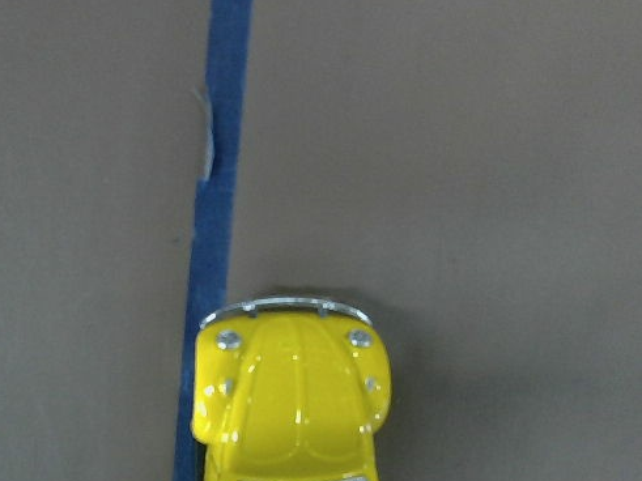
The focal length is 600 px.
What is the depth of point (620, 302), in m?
0.17
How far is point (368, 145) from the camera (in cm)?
15.3
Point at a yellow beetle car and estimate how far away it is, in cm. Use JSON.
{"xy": [293, 370], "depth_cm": 13.7}
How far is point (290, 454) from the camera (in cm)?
13.1
